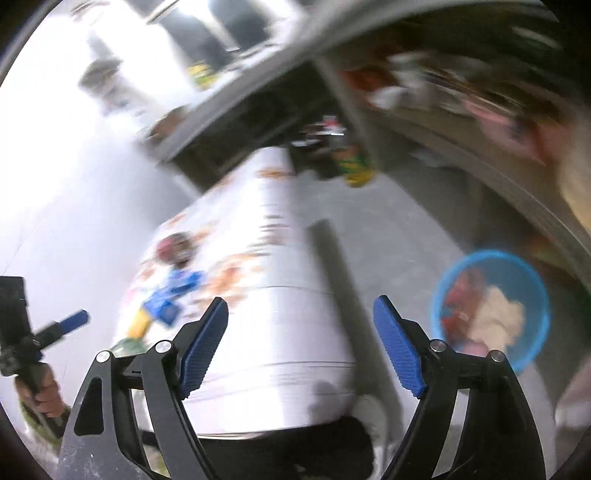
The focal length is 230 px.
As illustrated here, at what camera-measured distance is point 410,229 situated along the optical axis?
2.513 feet

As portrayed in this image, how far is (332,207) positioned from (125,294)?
97.7 cm

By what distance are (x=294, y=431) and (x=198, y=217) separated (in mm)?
590

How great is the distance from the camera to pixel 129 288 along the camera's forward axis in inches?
23.67

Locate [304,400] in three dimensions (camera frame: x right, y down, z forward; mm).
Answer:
(3, 130, 156)

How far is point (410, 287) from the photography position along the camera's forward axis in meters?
0.64

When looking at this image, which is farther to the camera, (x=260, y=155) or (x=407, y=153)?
(x=407, y=153)

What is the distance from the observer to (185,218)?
0.69 m

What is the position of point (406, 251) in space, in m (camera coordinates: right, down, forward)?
(0.360, 0.027, 0.724)

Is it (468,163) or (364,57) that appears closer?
(468,163)

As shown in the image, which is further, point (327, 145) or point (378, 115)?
point (327, 145)

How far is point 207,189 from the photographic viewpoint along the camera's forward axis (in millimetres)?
1391

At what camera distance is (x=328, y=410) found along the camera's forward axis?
0.16 meters

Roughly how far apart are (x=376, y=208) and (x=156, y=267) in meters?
0.86

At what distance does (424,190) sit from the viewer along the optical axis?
32.74 inches

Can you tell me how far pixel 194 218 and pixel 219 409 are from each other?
0.58 metres

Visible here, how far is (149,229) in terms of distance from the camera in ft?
2.73
